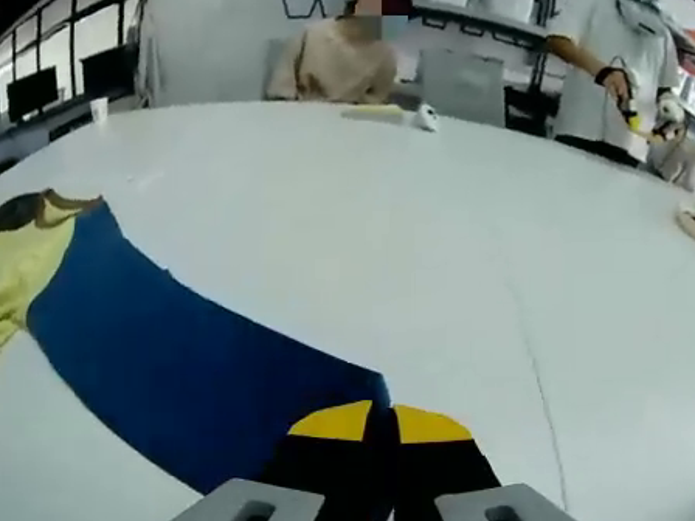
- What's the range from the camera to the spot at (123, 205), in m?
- Around 0.354m.
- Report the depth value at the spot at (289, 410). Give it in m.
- Around 0.158m.
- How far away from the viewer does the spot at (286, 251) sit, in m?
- Around 0.291m.
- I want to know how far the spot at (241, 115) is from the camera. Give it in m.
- Around 0.749m.
